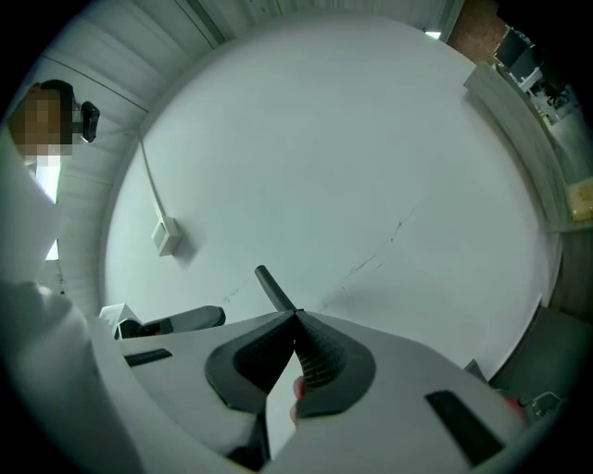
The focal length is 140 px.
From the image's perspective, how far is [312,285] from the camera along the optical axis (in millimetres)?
281

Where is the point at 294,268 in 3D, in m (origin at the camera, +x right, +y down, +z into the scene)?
(-0.006, 0.064, 0.290)

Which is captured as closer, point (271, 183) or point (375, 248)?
point (375, 248)

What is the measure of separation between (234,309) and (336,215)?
0.330 metres

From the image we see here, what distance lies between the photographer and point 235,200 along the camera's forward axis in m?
0.322

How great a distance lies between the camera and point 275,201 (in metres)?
0.303

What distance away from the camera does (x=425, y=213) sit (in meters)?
0.242

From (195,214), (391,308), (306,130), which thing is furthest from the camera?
(195,214)

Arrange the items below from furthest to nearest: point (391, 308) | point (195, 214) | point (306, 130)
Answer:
point (195, 214) > point (306, 130) > point (391, 308)

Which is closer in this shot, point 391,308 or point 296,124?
point 391,308

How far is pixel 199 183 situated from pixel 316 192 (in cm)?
33.8

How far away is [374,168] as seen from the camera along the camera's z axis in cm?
26.6

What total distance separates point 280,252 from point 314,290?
108 mm

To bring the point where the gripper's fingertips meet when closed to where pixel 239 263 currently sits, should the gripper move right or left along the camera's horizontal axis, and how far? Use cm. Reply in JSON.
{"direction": "left", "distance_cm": 12.9}

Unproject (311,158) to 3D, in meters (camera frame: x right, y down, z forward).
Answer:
(0.033, -0.179, 0.292)

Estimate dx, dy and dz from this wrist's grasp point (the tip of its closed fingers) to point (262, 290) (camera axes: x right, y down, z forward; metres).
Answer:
(-0.071, 0.066, 0.194)

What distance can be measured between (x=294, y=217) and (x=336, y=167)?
0.145 metres

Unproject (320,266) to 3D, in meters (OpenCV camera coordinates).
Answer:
(0.047, 0.059, 0.281)

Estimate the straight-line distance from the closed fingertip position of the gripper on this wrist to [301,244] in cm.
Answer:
18.8

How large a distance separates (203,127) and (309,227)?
523 mm

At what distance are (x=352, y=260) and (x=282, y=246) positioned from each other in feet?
0.488

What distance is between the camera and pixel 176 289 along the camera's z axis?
1.171ft

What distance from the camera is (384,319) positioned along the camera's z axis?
9.73 inches

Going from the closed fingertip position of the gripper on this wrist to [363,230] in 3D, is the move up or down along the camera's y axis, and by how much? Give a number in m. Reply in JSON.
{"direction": "up", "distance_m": 0.066}

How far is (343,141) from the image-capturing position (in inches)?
11.00

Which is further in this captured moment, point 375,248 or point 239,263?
point 239,263

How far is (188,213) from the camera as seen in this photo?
35.0cm
